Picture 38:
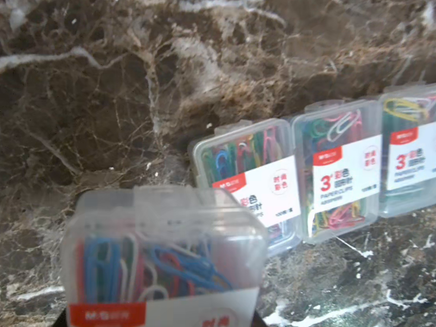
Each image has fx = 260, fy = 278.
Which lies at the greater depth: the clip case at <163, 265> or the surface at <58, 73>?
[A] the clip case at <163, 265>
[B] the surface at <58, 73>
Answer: [B] the surface at <58, 73>
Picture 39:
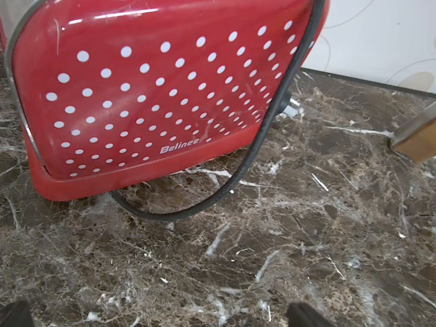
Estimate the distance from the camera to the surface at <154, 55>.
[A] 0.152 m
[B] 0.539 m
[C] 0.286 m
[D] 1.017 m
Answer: [A] 0.152 m
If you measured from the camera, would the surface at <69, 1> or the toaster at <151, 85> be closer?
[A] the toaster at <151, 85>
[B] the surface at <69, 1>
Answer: [B] the surface at <69, 1>
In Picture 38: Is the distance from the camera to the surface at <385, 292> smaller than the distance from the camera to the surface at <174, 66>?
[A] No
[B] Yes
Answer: [A] No
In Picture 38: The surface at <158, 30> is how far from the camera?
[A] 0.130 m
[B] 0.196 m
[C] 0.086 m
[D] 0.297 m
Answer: [A] 0.130 m
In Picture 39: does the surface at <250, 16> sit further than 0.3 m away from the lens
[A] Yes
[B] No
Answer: [B] No
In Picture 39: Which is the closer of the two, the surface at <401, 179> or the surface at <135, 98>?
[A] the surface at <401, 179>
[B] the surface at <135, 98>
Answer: [B] the surface at <135, 98>
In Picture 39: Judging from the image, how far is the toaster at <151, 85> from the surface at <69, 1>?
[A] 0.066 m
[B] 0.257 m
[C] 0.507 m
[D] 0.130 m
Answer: [A] 0.066 m
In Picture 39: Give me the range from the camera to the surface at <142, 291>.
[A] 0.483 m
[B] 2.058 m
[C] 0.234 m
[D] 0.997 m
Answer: [C] 0.234 m
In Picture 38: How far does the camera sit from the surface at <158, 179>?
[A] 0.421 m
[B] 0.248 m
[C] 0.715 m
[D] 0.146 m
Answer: [D] 0.146 m
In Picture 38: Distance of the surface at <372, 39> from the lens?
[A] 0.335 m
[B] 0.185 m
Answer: [B] 0.185 m
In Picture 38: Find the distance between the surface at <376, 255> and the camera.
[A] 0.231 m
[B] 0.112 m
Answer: [A] 0.231 m
